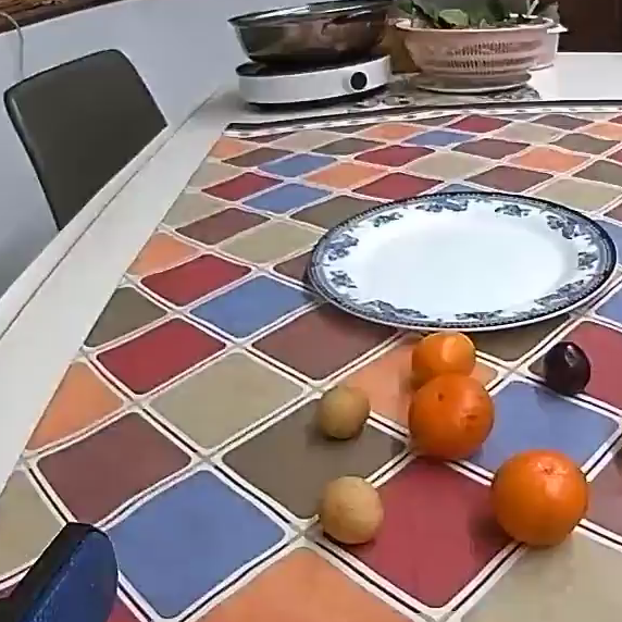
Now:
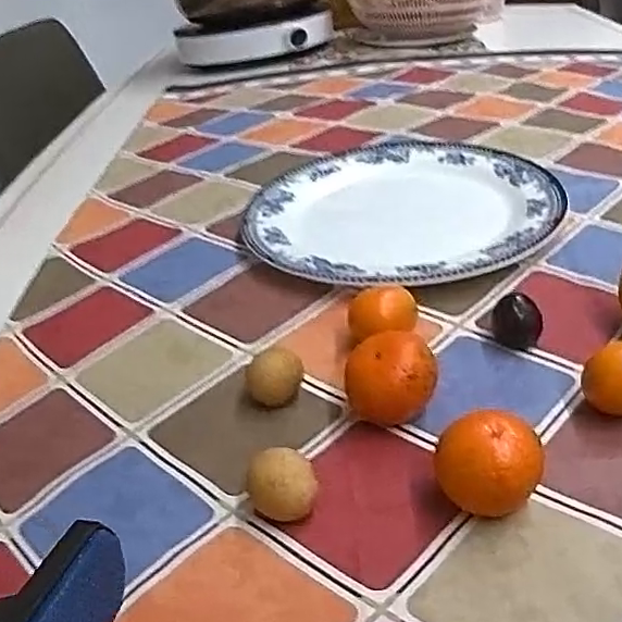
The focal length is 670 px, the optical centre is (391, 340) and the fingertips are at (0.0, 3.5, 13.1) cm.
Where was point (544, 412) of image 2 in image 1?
[590, 453]
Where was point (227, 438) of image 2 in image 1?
[297, 466]
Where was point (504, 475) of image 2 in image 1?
[552, 508]
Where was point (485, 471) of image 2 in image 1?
[535, 503]
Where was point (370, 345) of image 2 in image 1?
[432, 387]
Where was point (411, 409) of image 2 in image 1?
[469, 446]
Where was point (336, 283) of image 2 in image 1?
[400, 326]
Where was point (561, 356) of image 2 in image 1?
[607, 402]
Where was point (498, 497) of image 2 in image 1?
[546, 528]
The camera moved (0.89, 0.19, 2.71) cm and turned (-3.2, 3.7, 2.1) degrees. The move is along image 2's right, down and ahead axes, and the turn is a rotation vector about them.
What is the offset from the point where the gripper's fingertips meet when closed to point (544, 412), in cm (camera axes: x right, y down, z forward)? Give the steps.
Match in image 1: (590, 453)
Lens distortion: small
Without the rotation = (590, 453) rotated by (3.2, -3.7, -2.1) degrees = (546, 407)
Parallax in y = 407 - 412 = -5 px, too small to triangulate
Depth ~ 29.1 cm
Right of the camera ~ 6.8 cm
Down from the camera ~ 3.2 cm
Offset = (right, down, depth) - fingertips = (6.8, 3.2, 29.1) - (0.0, 3.5, 13.1) = (6.8, -0.3, 16.0) cm
Would closing now pinch that exact spot? no
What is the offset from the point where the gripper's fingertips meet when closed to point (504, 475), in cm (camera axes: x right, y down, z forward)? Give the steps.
Match in image 1: (552, 508)
Lens distortion: too large to triangulate
Depth ~ 22.9 cm
Right of the camera = (x - centre x) * depth / focal length = (504 - 391) * 22.9 / 670 = 3.9 cm
Down from the camera = (y - centre y) * depth / focal length = (475 - 340) * 22.9 / 670 = 4.6 cm
Offset = (right, down, depth) - fingertips = (3.9, 4.6, 22.9) - (0.0, 3.5, 13.1) = (3.9, 1.1, 9.8) cm
Would closing now pinch that exact spot? no
